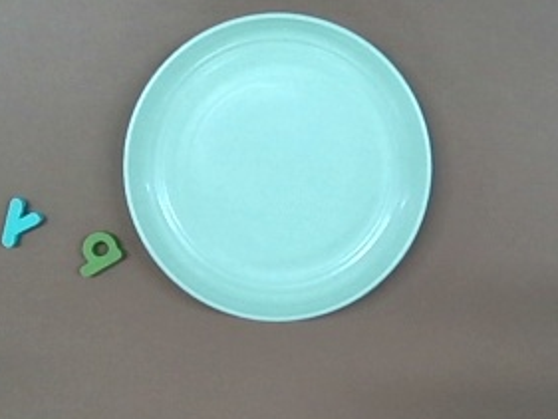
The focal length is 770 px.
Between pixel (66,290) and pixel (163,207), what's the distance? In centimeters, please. 9.5 centimeters
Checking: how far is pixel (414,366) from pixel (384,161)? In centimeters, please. 14.7 centimeters
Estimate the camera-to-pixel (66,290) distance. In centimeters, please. 53.9 centimeters
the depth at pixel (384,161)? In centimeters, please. 51.3 centimeters
